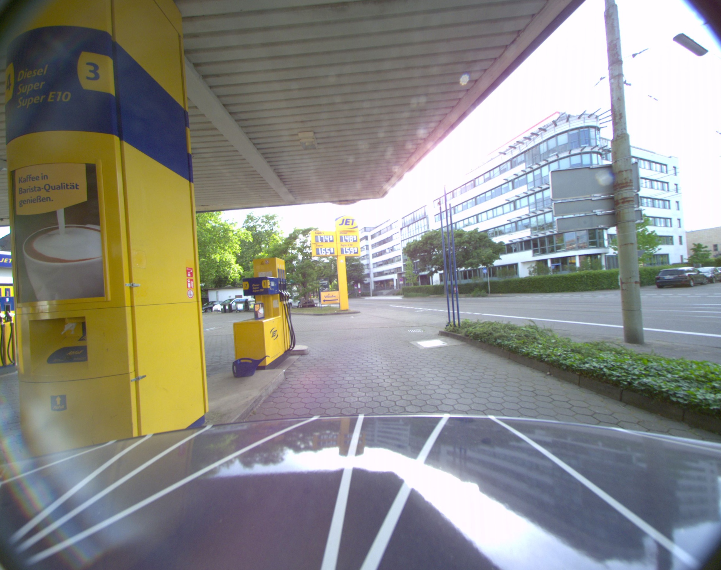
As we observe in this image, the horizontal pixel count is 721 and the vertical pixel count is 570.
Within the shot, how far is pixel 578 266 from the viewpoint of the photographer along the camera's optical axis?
102 ft

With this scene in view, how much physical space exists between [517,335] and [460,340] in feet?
4.94

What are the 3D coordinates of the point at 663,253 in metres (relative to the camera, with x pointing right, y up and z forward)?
(50.52, 5.64, 42.37)

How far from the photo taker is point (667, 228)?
43.4 m

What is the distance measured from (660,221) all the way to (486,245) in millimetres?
37604

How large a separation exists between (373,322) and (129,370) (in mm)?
12943

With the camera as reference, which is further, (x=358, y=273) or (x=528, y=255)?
(x=358, y=273)

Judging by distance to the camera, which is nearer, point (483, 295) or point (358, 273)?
point (483, 295)

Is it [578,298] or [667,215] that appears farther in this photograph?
[667,215]

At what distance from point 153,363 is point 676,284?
33.2 m

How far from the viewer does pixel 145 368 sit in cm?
211

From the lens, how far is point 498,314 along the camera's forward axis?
47.0 ft

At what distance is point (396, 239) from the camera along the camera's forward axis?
226 ft

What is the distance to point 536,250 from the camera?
37.6m

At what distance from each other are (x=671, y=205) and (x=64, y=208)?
71.8 m

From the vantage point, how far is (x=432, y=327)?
36.7 ft

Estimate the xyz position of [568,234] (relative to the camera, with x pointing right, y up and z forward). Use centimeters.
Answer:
(512, 131, 629)

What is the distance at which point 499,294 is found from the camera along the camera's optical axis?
98.5 feet

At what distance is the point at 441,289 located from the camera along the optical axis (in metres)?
41.6

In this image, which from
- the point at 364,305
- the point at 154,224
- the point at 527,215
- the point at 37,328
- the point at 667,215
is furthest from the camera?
the point at 667,215

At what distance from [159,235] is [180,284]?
0.50 m

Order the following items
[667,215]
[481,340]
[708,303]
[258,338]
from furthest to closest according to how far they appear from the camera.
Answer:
1. [667,215]
2. [708,303]
3. [481,340]
4. [258,338]

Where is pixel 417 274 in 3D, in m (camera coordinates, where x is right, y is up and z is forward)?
(11.37, 2.63, 51.28)
